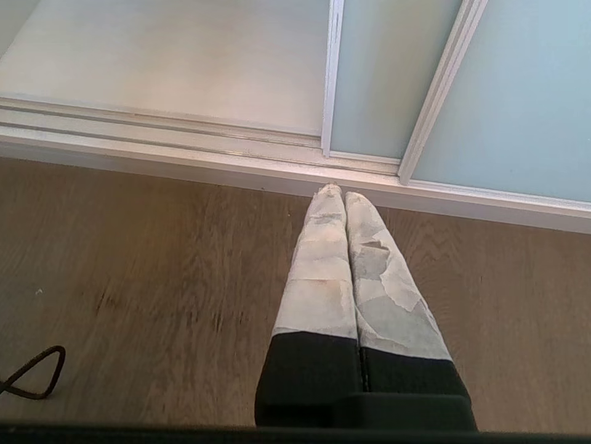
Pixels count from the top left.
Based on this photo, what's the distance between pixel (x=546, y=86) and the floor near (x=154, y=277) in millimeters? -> about 703 mm
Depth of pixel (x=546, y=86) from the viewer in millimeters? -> about 501 mm
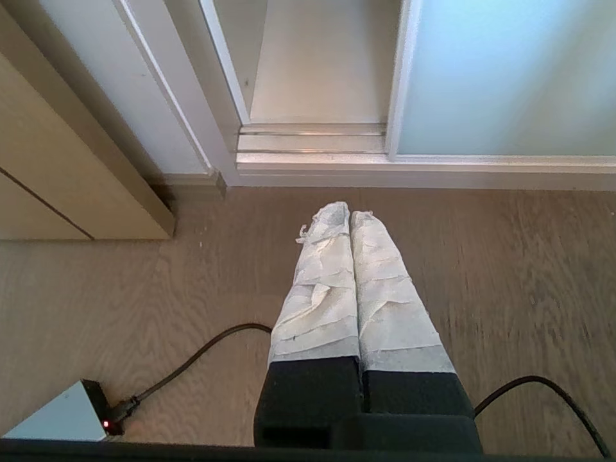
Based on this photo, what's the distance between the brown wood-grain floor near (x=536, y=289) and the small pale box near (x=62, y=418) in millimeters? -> about 797 mm
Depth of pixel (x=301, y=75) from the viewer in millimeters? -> about 875 mm
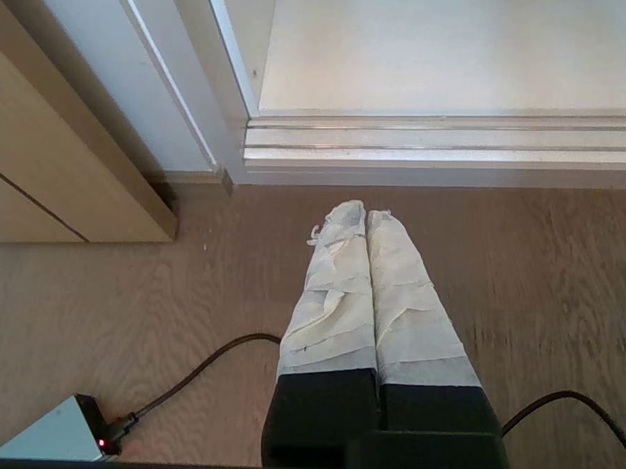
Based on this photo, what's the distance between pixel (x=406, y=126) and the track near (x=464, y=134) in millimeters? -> about 100 mm
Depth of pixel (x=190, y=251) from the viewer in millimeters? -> about 806 mm
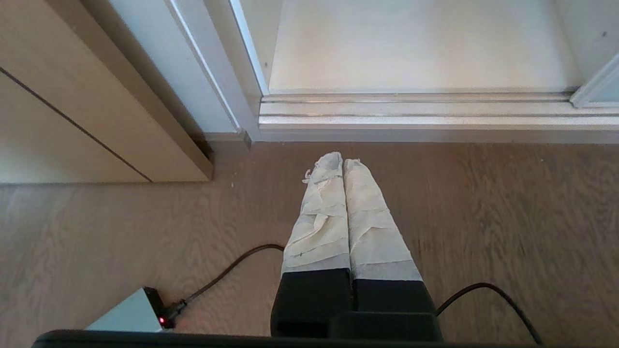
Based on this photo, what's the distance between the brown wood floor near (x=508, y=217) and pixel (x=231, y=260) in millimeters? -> about 643 mm
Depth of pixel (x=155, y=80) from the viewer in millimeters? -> about 614 mm
